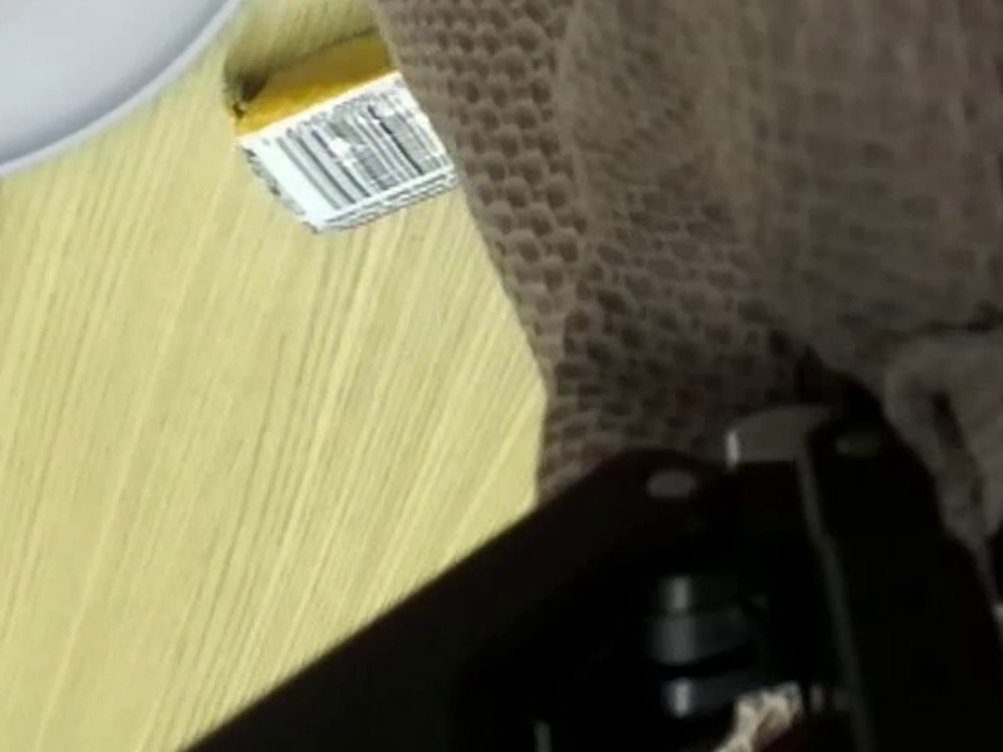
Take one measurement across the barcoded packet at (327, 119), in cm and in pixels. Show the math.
Actual span ≈ 4.2 cm
Endpoints: (298, 60), (377, 219)
Apparent span = √((377 − 298)² + (219 − 60)²) = 178 px
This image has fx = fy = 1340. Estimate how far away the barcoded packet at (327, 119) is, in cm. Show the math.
Depth = focal length × actual span ÷ apparent span = 1340 × 4.2 ÷ 178 = 31.6 cm
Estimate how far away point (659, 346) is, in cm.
15.4
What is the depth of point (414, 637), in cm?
10.0
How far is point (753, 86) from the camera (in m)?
0.137
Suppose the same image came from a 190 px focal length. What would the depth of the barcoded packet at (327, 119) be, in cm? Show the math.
Depth = focal length × actual span ÷ apparent span = 190 × 4.2 ÷ 178 = 4.5 cm
